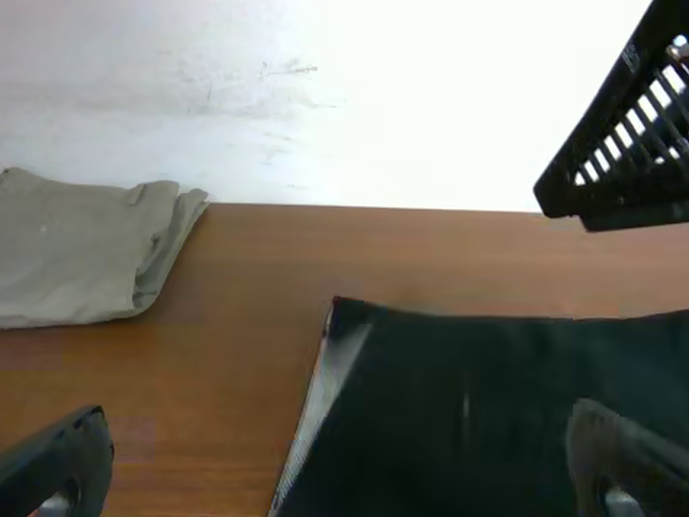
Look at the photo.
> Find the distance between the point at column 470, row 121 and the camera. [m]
0.581 m or so.
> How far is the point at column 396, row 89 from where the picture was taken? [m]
0.561 m, roughly.
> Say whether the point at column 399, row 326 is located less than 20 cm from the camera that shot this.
No.
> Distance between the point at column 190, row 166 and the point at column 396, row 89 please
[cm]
Straight line: 27.6 cm.
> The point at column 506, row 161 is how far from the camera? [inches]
Its depth is about 23.9 in.
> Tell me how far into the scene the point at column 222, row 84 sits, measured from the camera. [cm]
Depth: 55.6 cm.
